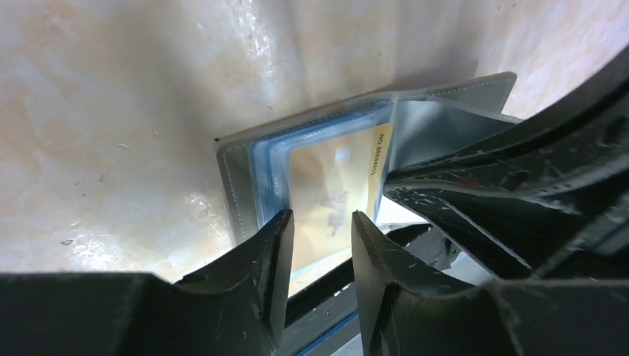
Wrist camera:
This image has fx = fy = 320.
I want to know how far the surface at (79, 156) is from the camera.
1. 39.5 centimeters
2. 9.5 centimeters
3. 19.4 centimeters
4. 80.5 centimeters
2

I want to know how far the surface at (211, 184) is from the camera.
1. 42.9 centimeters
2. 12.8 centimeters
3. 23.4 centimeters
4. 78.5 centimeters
2

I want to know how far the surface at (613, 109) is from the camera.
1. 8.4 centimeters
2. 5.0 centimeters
1

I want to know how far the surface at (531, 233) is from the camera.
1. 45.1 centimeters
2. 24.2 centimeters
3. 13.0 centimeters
3

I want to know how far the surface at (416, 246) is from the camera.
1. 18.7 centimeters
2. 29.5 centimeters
2

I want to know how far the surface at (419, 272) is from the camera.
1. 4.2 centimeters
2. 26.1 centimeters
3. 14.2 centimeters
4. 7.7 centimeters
4

